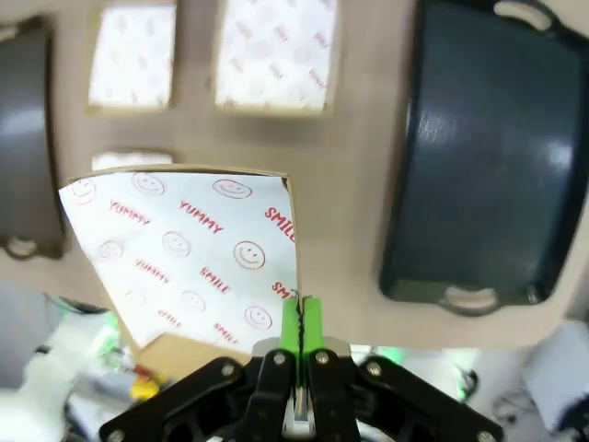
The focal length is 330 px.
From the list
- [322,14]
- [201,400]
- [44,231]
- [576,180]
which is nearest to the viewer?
[201,400]

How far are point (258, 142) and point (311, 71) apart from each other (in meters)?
0.103

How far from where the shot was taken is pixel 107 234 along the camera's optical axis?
15.7 cm

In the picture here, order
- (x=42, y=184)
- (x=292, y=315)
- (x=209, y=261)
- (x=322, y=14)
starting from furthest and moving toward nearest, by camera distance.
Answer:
1. (x=42, y=184)
2. (x=322, y=14)
3. (x=209, y=261)
4. (x=292, y=315)

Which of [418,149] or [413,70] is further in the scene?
[418,149]

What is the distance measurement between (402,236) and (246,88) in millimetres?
259

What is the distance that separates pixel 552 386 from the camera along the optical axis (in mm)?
1299

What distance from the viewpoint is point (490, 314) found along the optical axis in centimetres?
44.7

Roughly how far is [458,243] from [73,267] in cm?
60.7

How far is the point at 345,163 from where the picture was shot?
38.1 cm

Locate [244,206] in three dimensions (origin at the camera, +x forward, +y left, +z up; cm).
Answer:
(13.7, 2.1, 0.9)

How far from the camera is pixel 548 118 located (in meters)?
0.322

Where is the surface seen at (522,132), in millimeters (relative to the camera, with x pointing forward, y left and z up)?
(334, -281, 119)

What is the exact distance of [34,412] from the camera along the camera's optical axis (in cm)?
43.1

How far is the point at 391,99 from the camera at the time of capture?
13.62 inches

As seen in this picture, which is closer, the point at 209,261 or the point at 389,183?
the point at 209,261

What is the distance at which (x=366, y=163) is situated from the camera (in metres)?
0.378

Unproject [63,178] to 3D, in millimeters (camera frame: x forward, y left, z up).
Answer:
(421, 354, 77)

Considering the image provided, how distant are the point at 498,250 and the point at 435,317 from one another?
13.6 cm

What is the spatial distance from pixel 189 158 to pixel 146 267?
263mm

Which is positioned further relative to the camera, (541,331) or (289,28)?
(541,331)

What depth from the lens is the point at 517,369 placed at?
1.618m

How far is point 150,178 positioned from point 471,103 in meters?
0.353
